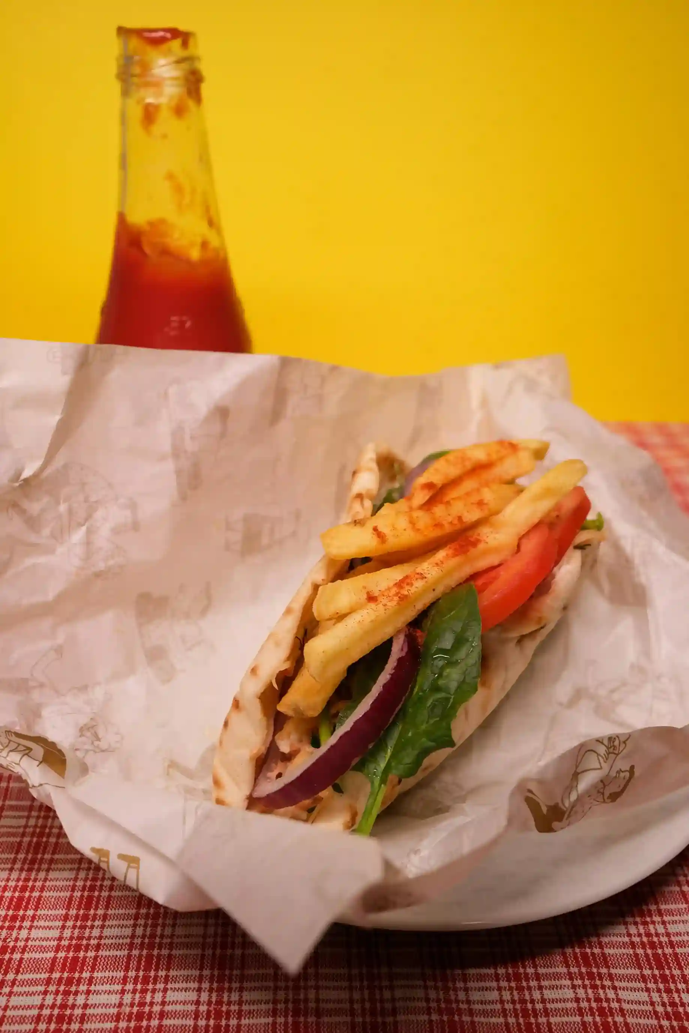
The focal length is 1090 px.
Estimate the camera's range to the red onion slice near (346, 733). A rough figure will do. Approx. 34 centimeters.
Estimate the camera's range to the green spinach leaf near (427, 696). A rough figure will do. Approx. 35 centimeters.
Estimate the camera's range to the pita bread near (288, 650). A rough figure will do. Approx. 37 centimeters.
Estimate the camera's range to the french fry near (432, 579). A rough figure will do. Approx. 36 centimeters.
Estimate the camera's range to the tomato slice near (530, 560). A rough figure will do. Approx. 39 centimeters.
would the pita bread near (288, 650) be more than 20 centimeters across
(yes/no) No.
